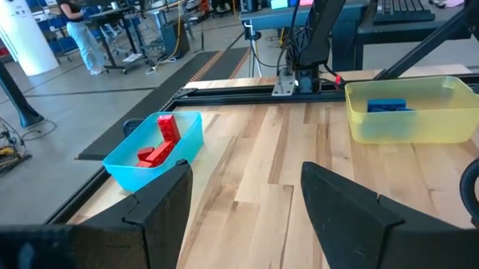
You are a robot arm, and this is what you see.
[request] State the lateral offset of the teal bin at (157, 152) with respect to the gripper tips. Measure in centimeters. Answer in a sentence.
[reply] Centering the tool tip on the teal bin at (157, 152) calls for a sideways translation of 13.9 centimetres left.
